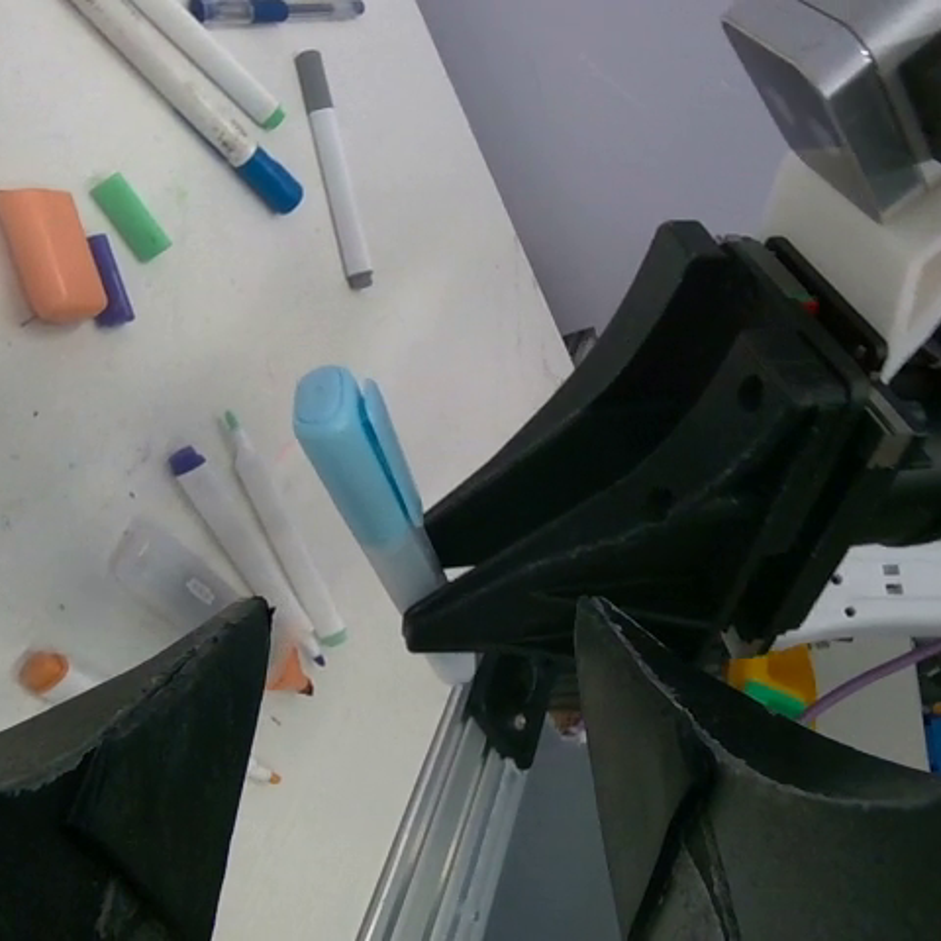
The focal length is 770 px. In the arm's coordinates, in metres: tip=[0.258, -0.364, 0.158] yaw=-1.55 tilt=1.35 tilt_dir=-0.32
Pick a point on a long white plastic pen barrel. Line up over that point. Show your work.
Long white plastic pen barrel: at (187, 89)
Spot straight below the gripper: (11, 647)
Error right in the image ≈ 0.021 m
Error up in the image ≈ 0.224 m
Image right, in the arm's axes = (cos(yaw), sin(yaw)) = (cos(-1.55), sin(-1.55)) = (0.021, -1.000)
Image up, in the arm's axes = (-sin(yaw), cos(yaw)) = (1.000, 0.021)
Move = error right · image right + error up · image up = 0.021 · (0.021, -1.000) + 0.224 · (1.000, 0.021) = (0.224, -0.016) m
Target = tip + move = (0.258, -0.364) + (0.224, -0.016) = (0.482, -0.380) m
Distance to move = √(0.224² + (-0.016)²) = 0.225 m
Lined up already (within 0.02 m)? 0.225 ≥ 0.02, so no
